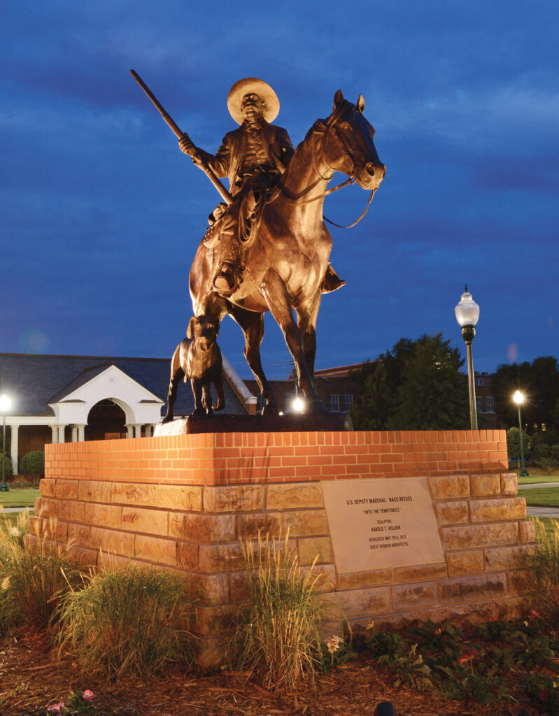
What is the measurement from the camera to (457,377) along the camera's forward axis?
140 feet

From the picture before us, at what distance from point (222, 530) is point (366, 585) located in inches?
54.0

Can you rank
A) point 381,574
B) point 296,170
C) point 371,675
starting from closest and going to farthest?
1. point 371,675
2. point 381,574
3. point 296,170

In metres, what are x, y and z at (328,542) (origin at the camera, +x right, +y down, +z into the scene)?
(0.40, 1.52, 5.91)

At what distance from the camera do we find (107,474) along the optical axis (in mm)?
7684

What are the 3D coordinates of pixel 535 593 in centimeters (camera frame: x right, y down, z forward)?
(238, 219, 668)

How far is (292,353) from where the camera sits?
282 inches

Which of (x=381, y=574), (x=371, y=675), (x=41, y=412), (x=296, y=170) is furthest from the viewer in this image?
(x=41, y=412)

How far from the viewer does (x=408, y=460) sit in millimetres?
6676

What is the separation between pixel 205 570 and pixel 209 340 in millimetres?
3361

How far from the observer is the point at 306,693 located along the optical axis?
4719 mm

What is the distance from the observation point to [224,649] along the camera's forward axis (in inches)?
204

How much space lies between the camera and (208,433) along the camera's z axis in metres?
5.73

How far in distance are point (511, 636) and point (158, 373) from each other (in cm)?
3928

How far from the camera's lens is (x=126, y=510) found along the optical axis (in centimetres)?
690

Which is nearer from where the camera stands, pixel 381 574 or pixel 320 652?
pixel 320 652

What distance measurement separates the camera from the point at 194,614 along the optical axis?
5234 mm

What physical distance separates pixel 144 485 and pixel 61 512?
2750mm

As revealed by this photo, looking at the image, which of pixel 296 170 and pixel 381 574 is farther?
pixel 296 170

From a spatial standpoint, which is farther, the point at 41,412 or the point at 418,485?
the point at 41,412

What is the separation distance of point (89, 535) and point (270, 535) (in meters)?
2.86

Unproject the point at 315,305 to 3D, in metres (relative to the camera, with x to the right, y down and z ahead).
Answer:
(0.40, -0.57, 7.82)

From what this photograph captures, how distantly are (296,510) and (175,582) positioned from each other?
1.12 meters
